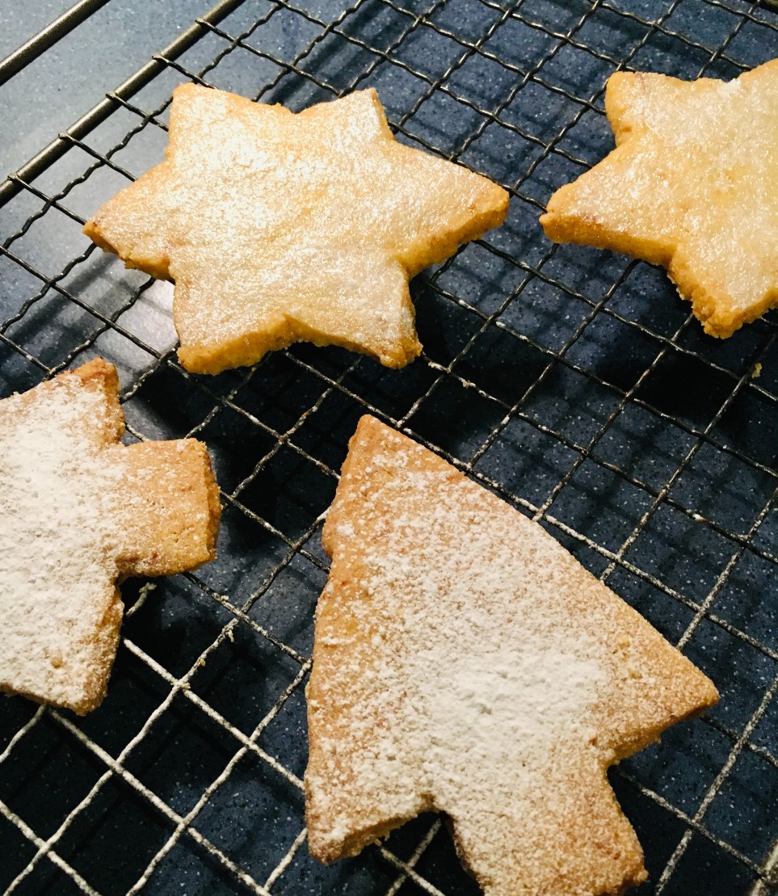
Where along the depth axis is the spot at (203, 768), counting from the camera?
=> Roughly 23.4 centimeters.
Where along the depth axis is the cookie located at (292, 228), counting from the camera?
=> Roughly 24.9 centimeters.
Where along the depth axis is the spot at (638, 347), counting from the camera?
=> Roughly 26.3 centimeters.
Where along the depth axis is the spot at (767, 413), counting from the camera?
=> Roughly 25.6 centimeters.
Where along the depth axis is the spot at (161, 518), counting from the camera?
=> Roughly 23.1 centimeters.
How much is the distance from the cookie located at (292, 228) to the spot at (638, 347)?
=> approx 7.1 centimeters
